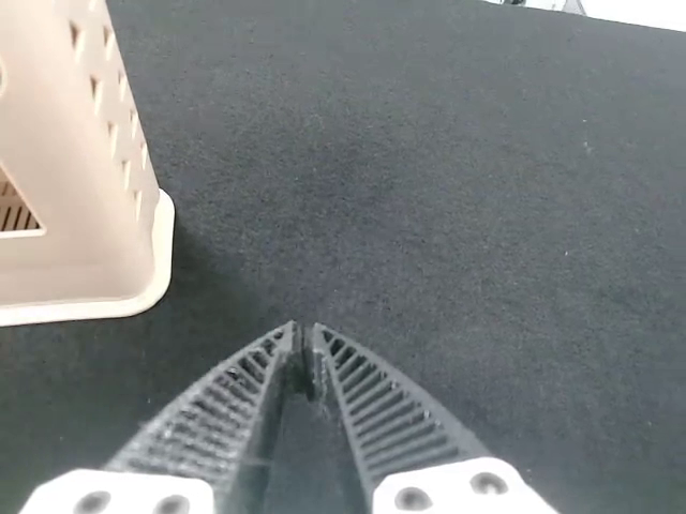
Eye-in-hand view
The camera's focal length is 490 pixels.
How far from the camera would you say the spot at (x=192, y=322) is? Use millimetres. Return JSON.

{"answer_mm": 201}

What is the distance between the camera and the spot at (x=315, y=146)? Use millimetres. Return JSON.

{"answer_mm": 267}

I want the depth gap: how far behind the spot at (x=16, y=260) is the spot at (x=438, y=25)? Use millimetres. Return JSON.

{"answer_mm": 182}

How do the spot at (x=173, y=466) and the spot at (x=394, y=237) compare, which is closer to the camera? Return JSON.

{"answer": "spot at (x=173, y=466)"}

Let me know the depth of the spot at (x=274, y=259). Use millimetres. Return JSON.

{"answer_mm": 222}

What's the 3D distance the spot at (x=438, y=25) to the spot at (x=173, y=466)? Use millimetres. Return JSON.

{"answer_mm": 341}

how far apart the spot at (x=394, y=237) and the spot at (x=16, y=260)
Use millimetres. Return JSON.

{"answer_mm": 153}

